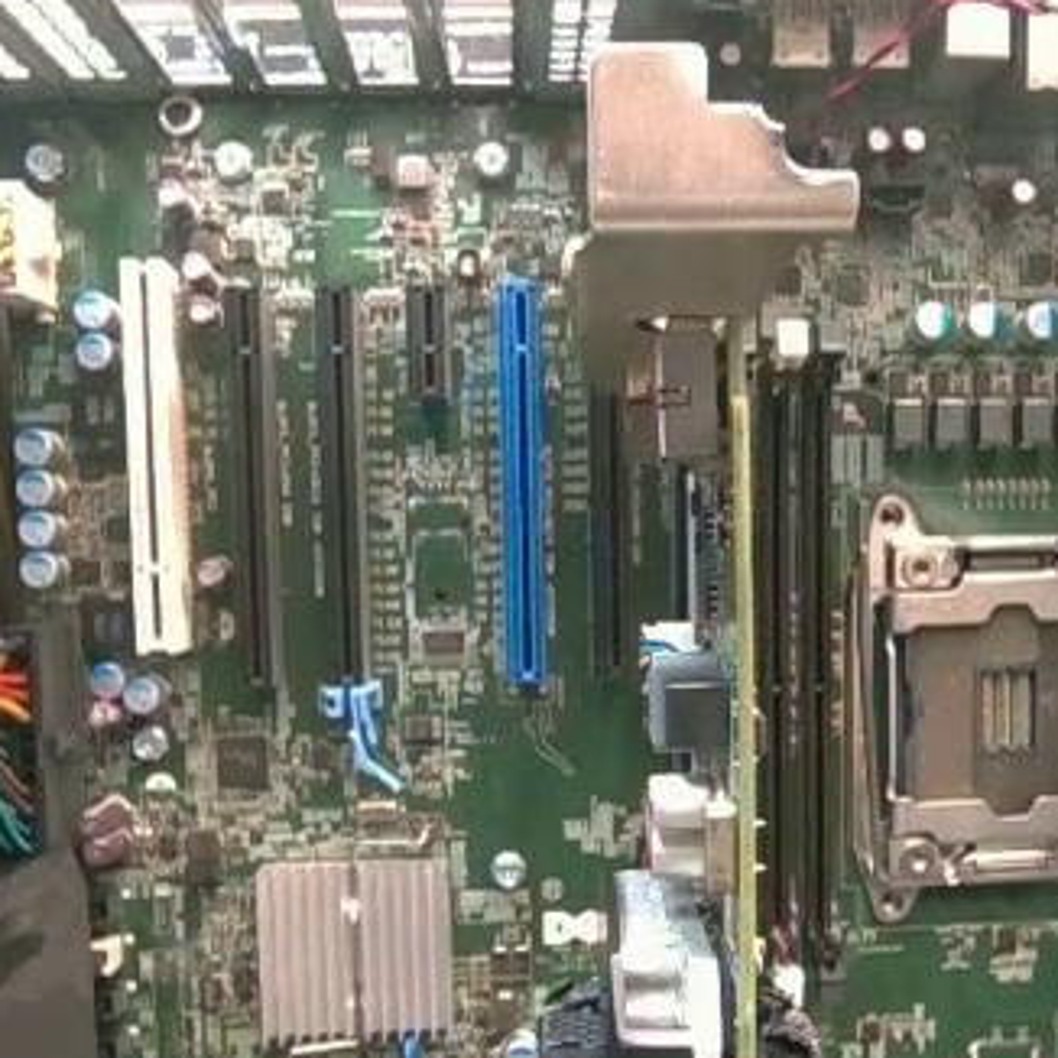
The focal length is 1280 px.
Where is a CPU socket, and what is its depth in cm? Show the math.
Pixel: (1007, 653)
Edges: (1006, 537), (1006, 884)
Size in the image = 884 - 537 = 347 px
True size ≈ 8.4 cm
Depth = focal length * true size / size in the image = 1280 * 8.4 / 347 = 31.0 cm
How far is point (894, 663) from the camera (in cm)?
30.4
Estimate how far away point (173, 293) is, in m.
0.284
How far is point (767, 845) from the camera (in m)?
0.307
